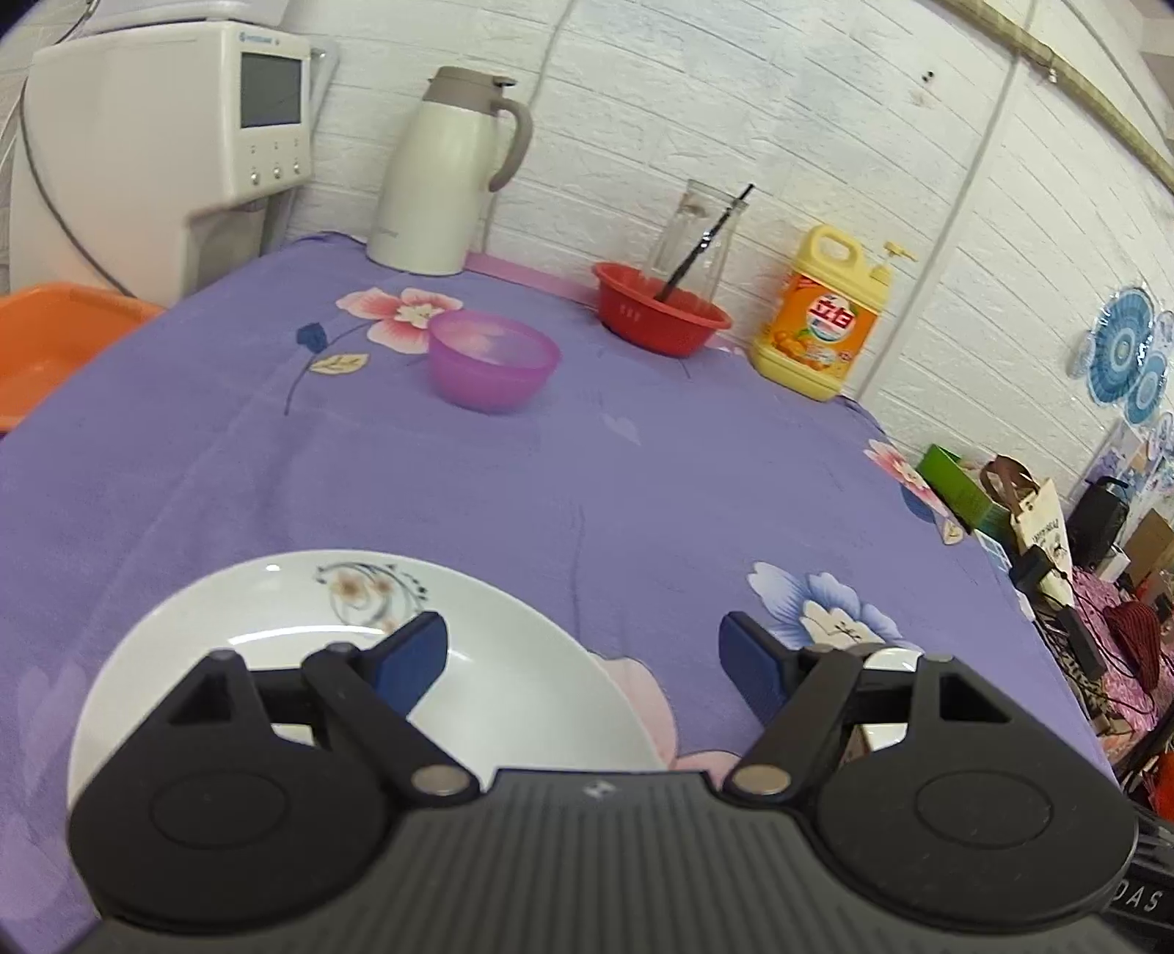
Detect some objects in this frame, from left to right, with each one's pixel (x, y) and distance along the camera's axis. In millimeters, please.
white thermos jug: [439, 176], 519 mm
purple plastic bowl: [478, 361], 335 mm
white plate: [514, 689], 183 mm
glass pitcher: [701, 205], 546 mm
yellow detergent bottle: [833, 298], 654 mm
green box: [938, 467], 907 mm

